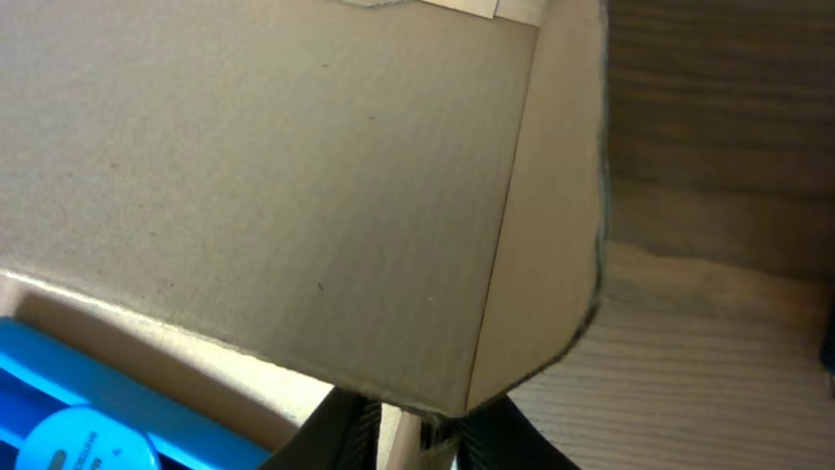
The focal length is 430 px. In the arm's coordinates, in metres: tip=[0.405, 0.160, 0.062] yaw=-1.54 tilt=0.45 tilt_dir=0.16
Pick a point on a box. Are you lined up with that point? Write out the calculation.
Box: pixel (303, 170)
Where the gripper would land: (412, 388)
Gap right in the picture ≈ -0.027 m
Gap up in the picture ≈ 0.051 m
Picture right, in the arm's axes = (cos(yaw), sin(yaw)) = (cos(-1.54), sin(-1.54)) = (0.031, -1.000)
Picture up, in the arm's axes = (-sin(yaw), cos(yaw)) = (1.000, 0.031)
Move = gap right · picture right + gap up · picture up = -0.027 · (0.031, -1.000) + 0.051 · (1.000, 0.031) = (0.050, 0.029) m
New position = tip + move = (0.405, 0.160) + (0.050, 0.029) = (0.455, 0.189) m
Distance to move = √(0.050² + 0.029²) = 0.058 m
Lined up (within 0.02 m)? 0.058 ≥ 0.02, so no
